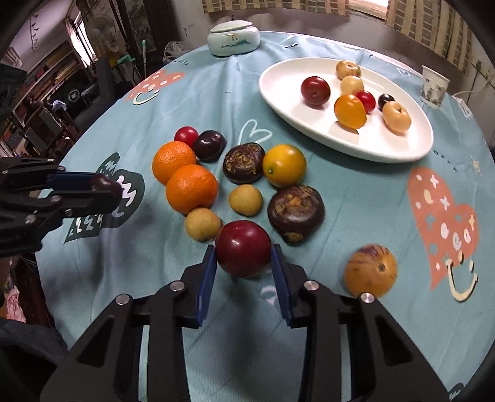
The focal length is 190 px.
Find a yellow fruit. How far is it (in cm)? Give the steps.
Position in the image: (284, 164)
Edges: (262, 166), (306, 166)
Span in the image = 306 - 262 = 44 px
Actual span ≈ 3.6 cm
Distance = focal length · actual span / span in the image = 190 · 3.6 / 44 = 15.5 cm
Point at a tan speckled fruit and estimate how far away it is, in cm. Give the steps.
Position in the image: (246, 198)
Edges: (231, 192), (261, 207)
Span in the image = √((261 - 231)² + (207 - 192)²) = 34 px
Actual span ≈ 2.8 cm
Distance = focal length · actual span / span in the image = 190 · 2.8 / 34 = 15.6 cm
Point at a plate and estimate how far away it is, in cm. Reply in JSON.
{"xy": [373, 143], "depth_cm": 17.4}
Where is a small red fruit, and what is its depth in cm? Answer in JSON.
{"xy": [186, 134], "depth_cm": 19.3}
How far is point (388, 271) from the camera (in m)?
0.09
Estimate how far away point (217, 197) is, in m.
0.17
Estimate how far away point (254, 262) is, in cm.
11.6
